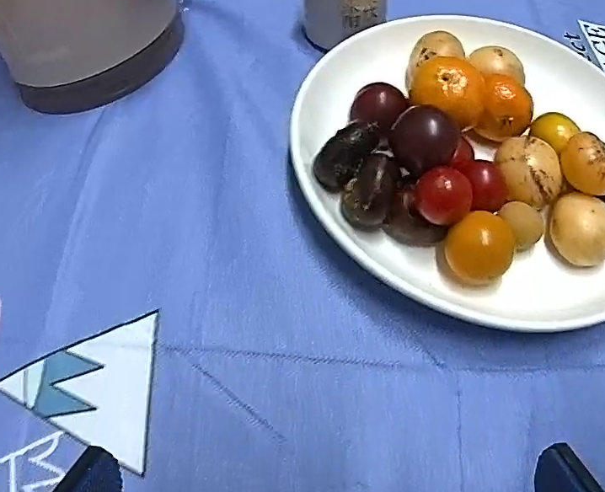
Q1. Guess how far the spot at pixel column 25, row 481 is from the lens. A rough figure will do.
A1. approximately 9 in

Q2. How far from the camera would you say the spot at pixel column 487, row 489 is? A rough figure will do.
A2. approximately 9 in

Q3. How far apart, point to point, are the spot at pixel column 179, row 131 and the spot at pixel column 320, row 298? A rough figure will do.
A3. approximately 7 in

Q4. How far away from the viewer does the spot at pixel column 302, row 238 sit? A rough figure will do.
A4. approximately 12 in

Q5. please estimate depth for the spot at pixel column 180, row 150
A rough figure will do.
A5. approximately 14 in

